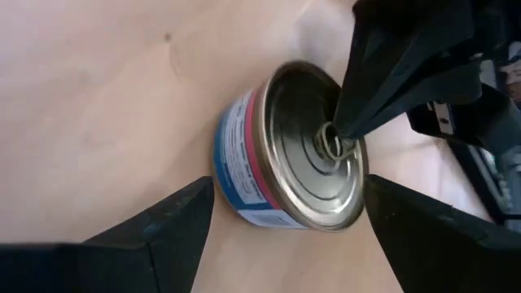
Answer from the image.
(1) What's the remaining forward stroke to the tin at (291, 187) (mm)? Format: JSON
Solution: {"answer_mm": 7}
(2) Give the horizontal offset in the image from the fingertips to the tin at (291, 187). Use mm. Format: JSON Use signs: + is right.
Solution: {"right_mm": 3}
